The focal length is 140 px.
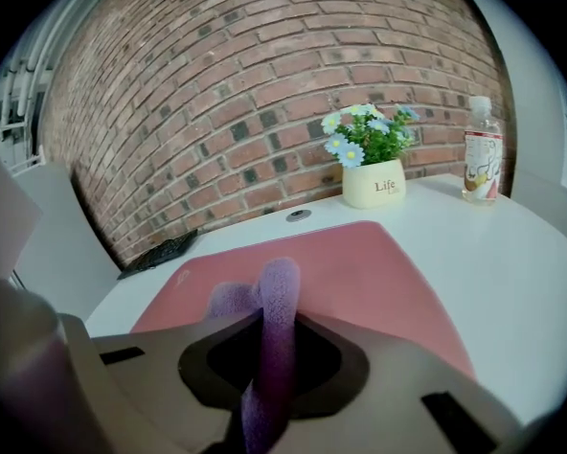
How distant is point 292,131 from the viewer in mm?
322

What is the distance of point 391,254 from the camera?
140 millimetres

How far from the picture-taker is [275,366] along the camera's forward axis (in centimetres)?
7.4

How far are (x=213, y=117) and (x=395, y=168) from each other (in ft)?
1.40

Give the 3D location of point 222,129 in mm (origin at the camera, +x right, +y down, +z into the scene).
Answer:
(-154, -254, 322)

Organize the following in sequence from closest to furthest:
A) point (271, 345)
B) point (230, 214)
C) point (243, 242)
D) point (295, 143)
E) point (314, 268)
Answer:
point (271, 345) → point (314, 268) → point (243, 242) → point (295, 143) → point (230, 214)

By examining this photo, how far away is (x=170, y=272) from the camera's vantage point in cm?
28.1

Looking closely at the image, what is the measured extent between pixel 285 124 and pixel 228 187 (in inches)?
8.83

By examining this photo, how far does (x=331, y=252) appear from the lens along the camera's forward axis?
0.18 meters

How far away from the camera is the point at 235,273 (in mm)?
202

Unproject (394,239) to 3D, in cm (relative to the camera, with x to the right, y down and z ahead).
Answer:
(13.8, 1.4, 15.6)

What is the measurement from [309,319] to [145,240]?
0.78 m

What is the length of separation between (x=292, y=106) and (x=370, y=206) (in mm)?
287

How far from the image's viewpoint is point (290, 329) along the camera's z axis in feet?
0.28

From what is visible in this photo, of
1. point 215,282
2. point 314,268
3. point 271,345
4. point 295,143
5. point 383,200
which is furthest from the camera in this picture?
point 295,143

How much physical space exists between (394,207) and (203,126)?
0.48 meters

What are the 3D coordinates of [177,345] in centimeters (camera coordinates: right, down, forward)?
(-4.4, 4.8, 4.0)

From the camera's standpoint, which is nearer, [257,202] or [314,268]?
[314,268]

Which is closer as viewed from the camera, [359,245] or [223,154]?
[359,245]

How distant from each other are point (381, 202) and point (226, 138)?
385 mm

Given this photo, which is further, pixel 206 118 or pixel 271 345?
pixel 206 118

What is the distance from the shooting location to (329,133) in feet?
0.65

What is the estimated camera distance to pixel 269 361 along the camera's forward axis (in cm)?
7.6
